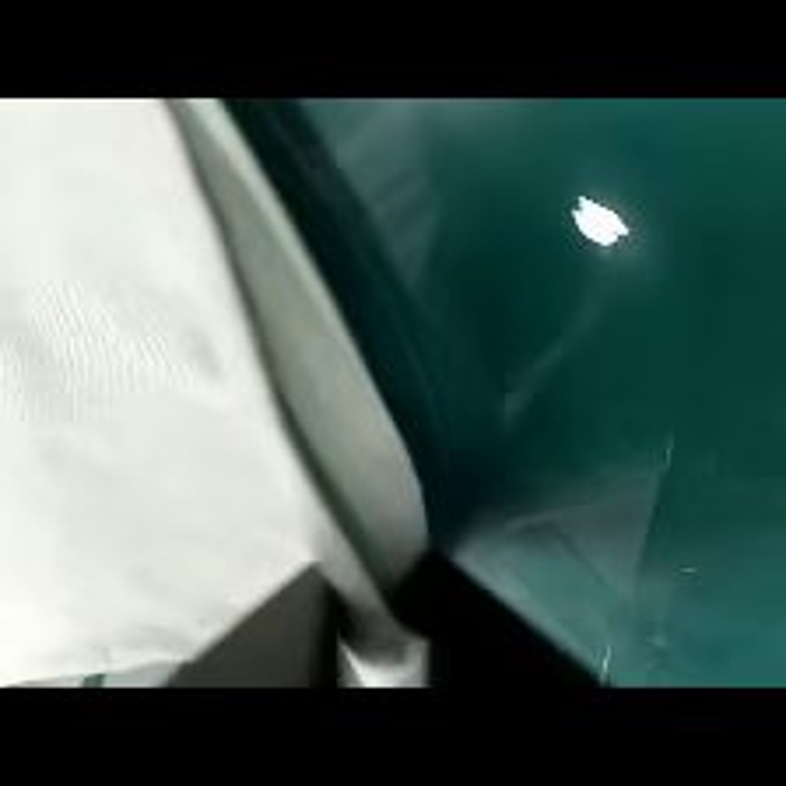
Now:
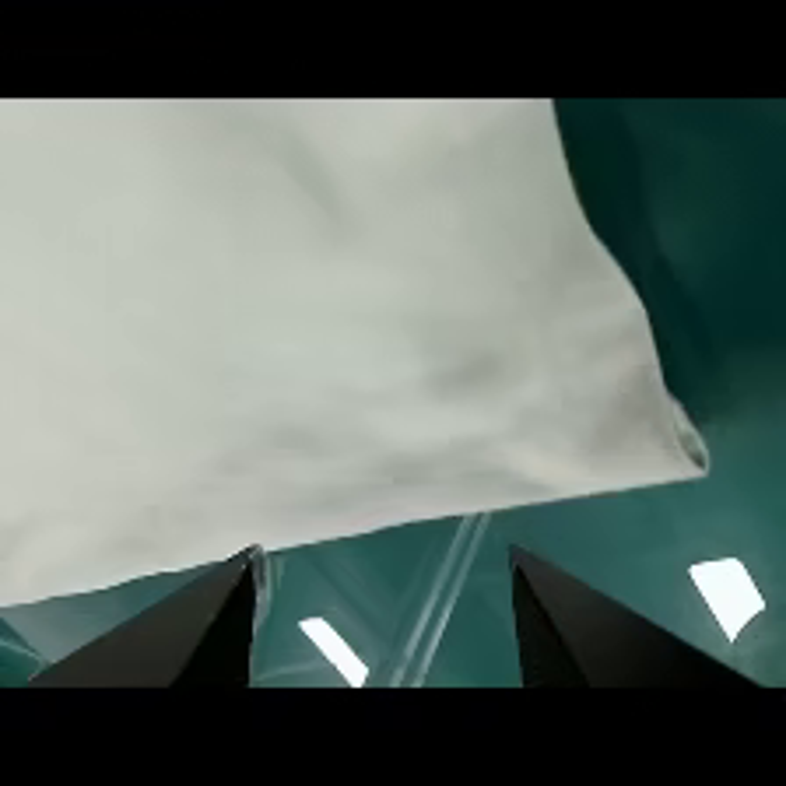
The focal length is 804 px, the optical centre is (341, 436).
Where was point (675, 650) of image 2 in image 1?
on the gripper
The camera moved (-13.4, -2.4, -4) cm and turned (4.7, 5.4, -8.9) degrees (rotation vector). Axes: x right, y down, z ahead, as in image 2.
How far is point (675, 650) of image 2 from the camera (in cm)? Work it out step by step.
In image 1: it moves with the camera, so can't triangulate
Depth by eye ≈ 13.5 cm
